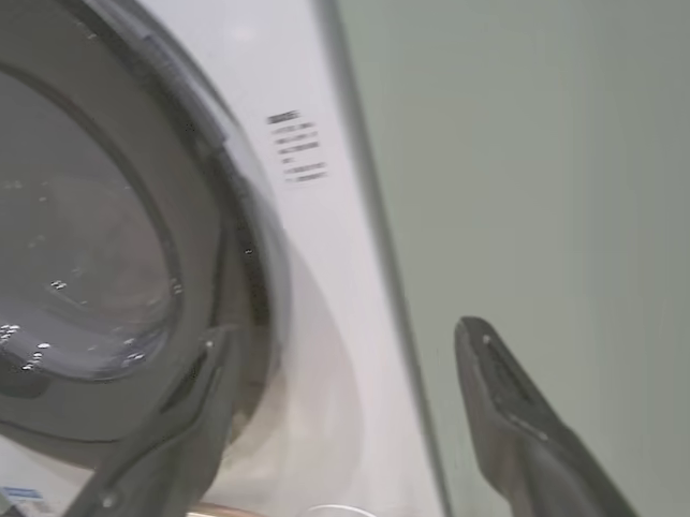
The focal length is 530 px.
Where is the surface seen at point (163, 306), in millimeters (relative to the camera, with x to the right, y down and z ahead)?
(-160, 43, 462)

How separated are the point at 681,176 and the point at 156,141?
1.022 feet

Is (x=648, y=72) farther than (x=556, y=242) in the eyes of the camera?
No

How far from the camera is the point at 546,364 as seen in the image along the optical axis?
382mm

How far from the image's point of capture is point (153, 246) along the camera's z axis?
1.430ft

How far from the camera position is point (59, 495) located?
0.654 m

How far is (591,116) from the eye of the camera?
0.291 metres

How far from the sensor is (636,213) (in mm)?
313

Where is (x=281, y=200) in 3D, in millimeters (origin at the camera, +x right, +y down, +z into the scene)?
(-43, -39, 361)

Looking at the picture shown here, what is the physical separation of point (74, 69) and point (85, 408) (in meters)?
0.334

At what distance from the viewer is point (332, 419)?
46.0 centimetres

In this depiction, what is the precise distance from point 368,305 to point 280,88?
0.164 m

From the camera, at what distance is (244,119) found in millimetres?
337

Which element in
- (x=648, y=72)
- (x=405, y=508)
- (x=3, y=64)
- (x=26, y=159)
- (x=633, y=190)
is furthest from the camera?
(x=405, y=508)

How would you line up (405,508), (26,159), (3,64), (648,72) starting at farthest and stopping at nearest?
(405,508), (26,159), (3,64), (648,72)

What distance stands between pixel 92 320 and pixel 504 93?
0.426m

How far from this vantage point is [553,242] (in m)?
0.333

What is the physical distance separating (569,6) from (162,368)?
1.362 ft

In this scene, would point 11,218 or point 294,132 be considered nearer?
point 294,132

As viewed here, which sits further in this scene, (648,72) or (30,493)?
(30,493)

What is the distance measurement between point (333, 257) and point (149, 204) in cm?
13.2

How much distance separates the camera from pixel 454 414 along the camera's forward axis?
0.432m

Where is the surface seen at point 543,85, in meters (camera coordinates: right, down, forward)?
(0.109, -0.095, 0.289)
